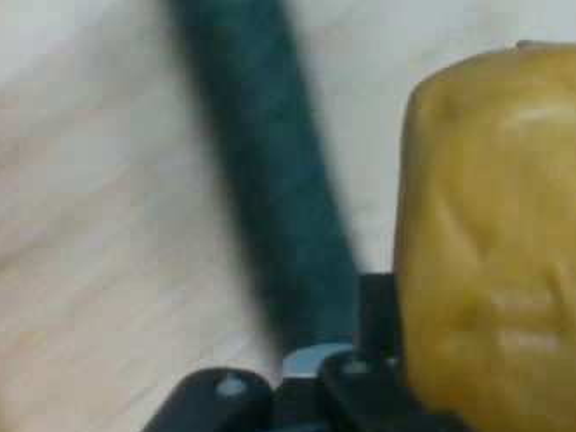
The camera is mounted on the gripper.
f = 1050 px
From the camera, the cucumber at (x=231, y=49) is more distant than the potato at (x=549, y=268) by 0.167 meters.
The camera's distance to the spot at (x=28, y=167) comes out to 0.353 meters.
Depth-wise, of the spot at (x=217, y=418) and the spot at (x=21, y=101), the nearer is the spot at (x=217, y=418).
The distance between the lens and the spot at (x=391, y=137) is 0.345 meters.
The camera sees the spot at (x=538, y=243) at a depth of 0.149 meters.
